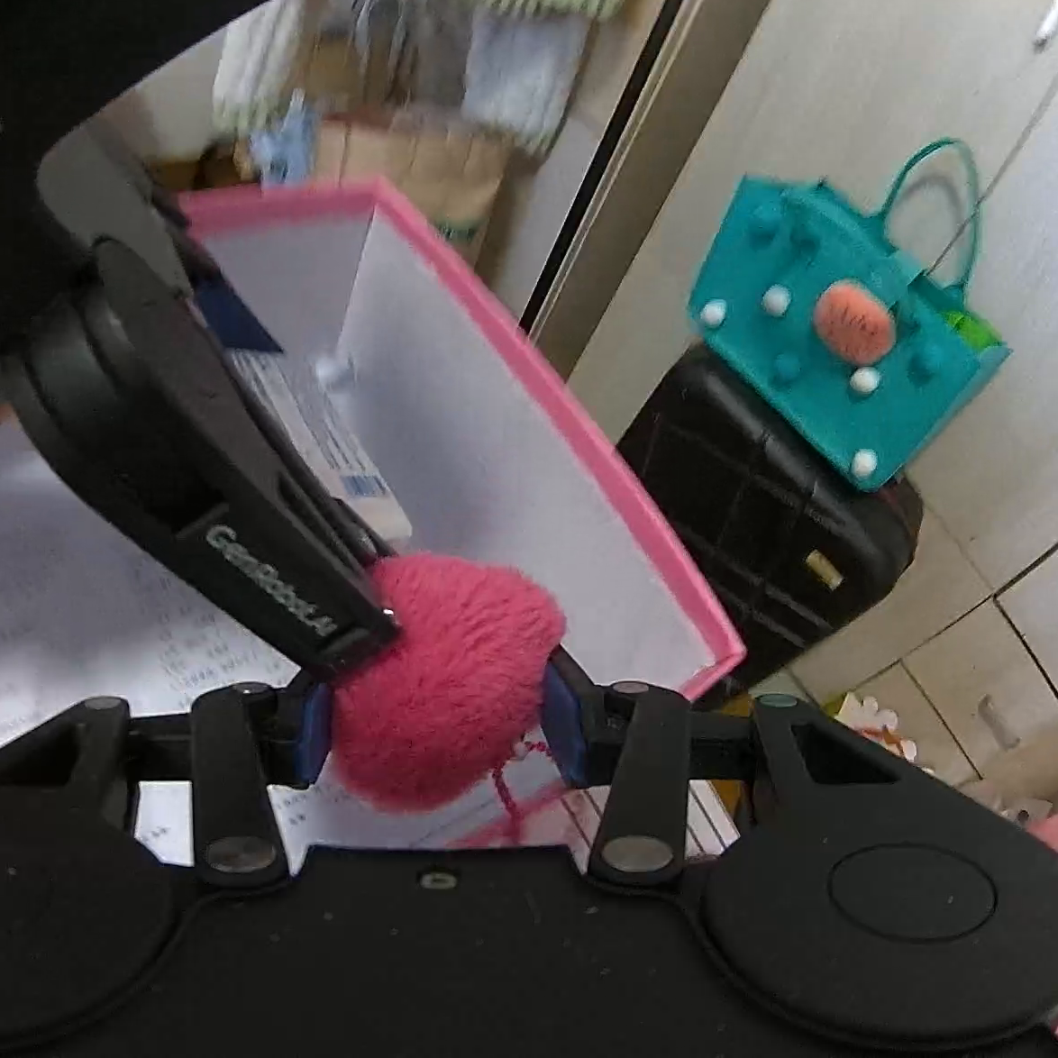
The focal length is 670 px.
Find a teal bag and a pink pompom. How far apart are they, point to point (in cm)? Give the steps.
Teal bag: at (868, 351), depth ≈ 52.2 cm
Pink pompom: at (437, 710), depth ≈ 12.1 cm
Offset in the image plane ≈ 44.4 cm
Depth offset = 52.2 − 12.1 = 40.1 cm
Distance = √(offset in the image plane² + depth offset²) = √(44.4² + 40.1²) = 59.8 cm
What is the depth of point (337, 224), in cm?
23.7
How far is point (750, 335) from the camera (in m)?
0.65
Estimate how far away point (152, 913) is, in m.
0.05
